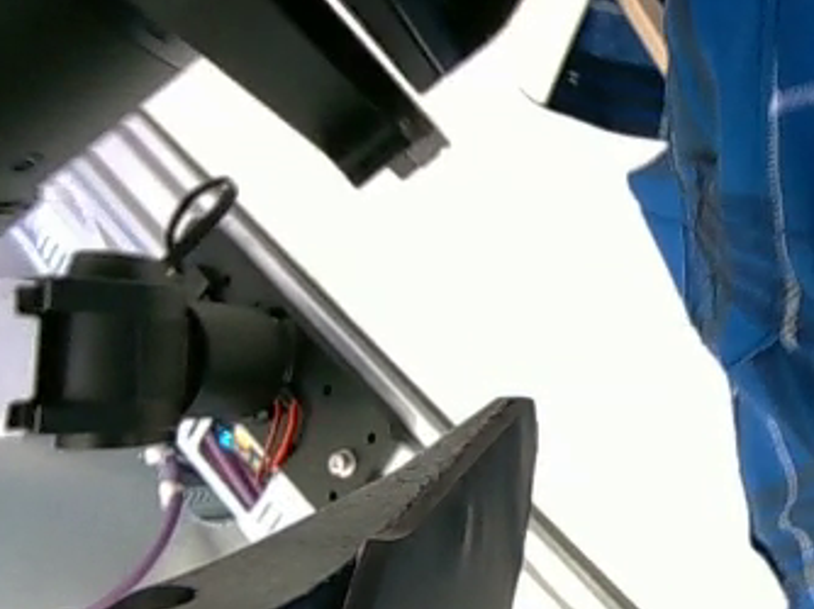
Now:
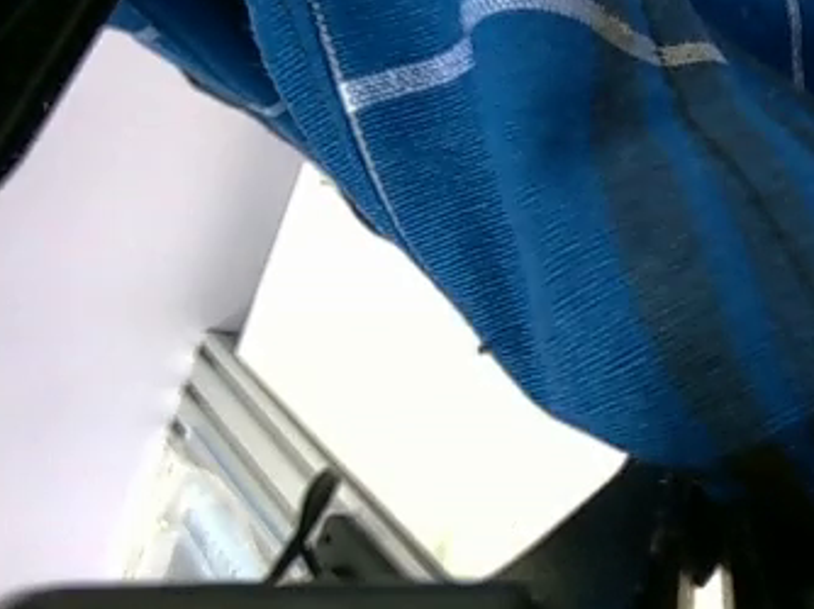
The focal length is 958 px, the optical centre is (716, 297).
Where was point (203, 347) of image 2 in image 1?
hidden
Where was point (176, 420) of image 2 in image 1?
hidden
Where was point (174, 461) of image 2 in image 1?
hidden
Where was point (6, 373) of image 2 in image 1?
out of view
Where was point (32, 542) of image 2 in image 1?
out of view
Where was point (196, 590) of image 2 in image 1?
on the gripper
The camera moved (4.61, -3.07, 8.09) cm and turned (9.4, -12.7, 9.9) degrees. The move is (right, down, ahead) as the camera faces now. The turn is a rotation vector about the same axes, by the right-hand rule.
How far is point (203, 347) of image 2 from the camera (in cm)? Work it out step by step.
In image 1: hidden, so can't triangulate
Depth by eye ~ 67.0 cm
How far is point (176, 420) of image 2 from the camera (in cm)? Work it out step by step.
In image 1: hidden, so can't triangulate
Depth by eye ~ 67.8 cm
